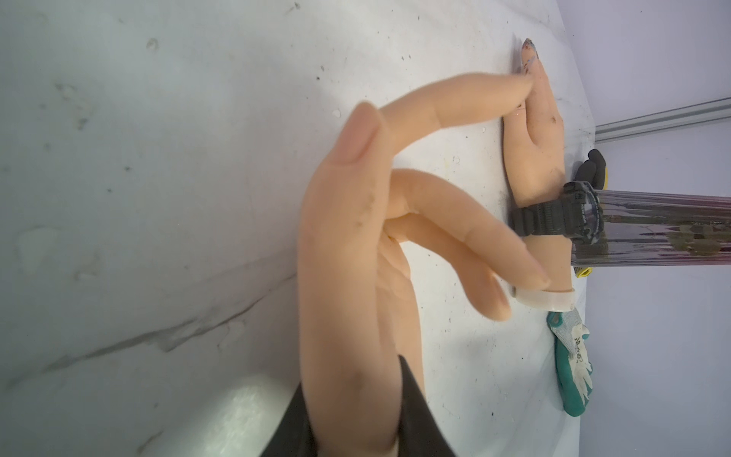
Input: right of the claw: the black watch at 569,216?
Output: yes
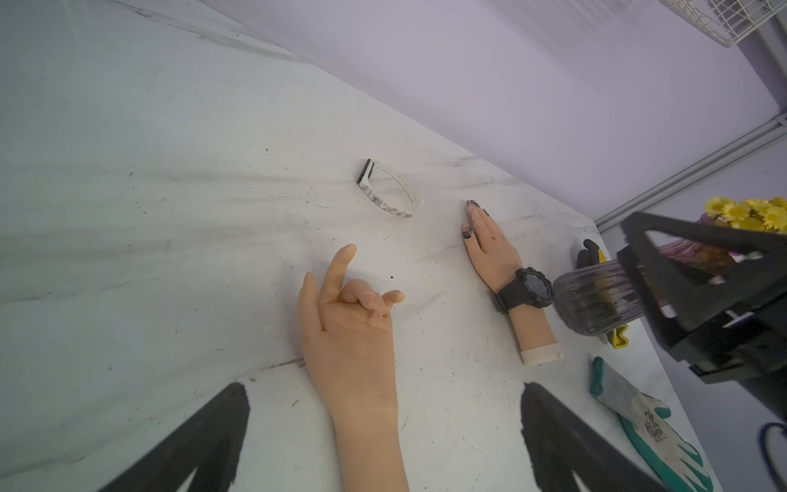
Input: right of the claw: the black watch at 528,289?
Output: yes
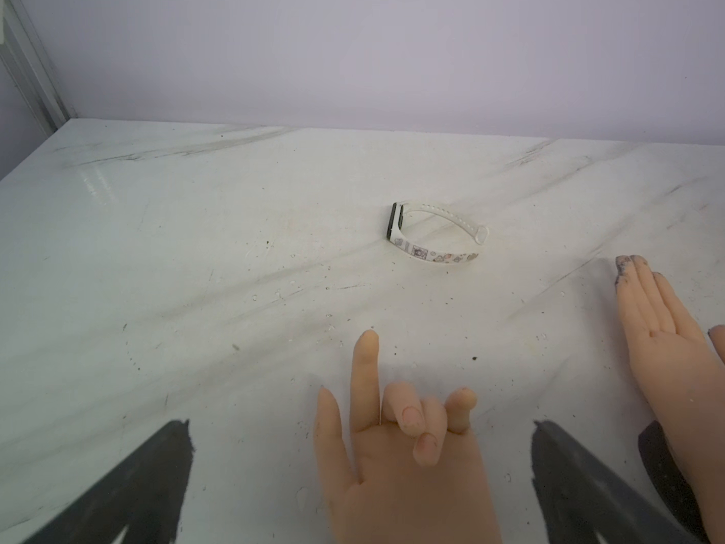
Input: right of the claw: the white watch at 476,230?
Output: yes
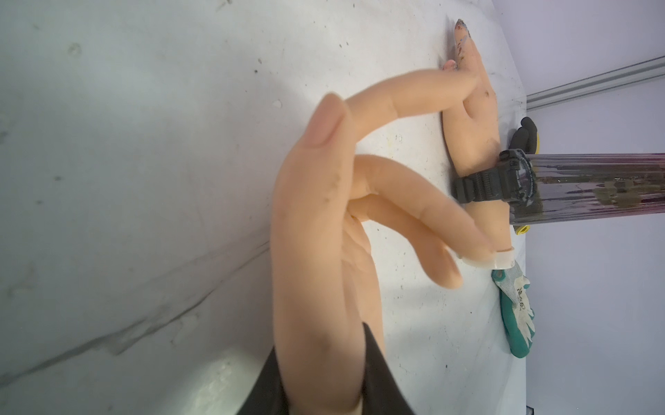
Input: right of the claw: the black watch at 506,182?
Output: yes
